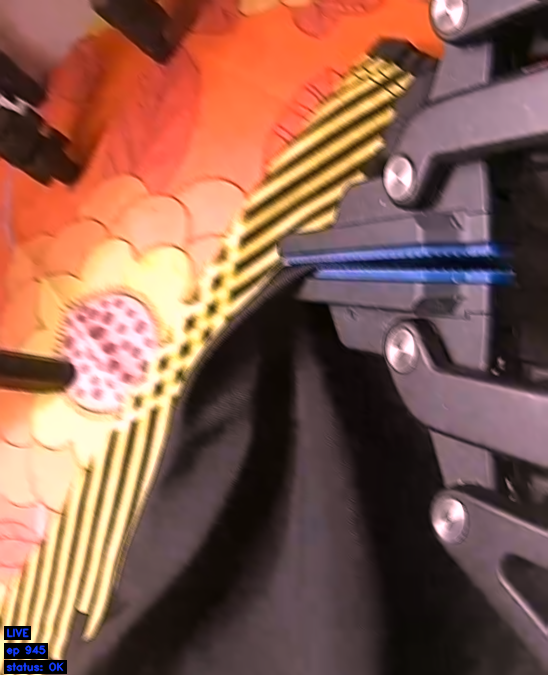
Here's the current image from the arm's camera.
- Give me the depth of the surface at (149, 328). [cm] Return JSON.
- {"result_cm": 21.3}
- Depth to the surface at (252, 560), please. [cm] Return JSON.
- {"result_cm": 13.8}
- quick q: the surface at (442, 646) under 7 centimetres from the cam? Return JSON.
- {"result": false}
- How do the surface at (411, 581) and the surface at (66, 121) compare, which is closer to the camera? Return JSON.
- {"result": "surface at (411, 581)"}
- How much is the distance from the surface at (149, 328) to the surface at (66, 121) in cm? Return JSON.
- {"result_cm": 14.6}
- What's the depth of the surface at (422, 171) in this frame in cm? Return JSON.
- {"result_cm": 7.8}
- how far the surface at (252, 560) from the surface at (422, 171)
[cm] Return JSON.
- {"result_cm": 10.7}
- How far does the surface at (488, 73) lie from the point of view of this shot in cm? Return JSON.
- {"result_cm": 6.8}
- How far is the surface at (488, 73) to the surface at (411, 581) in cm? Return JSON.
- {"result_cm": 12.0}
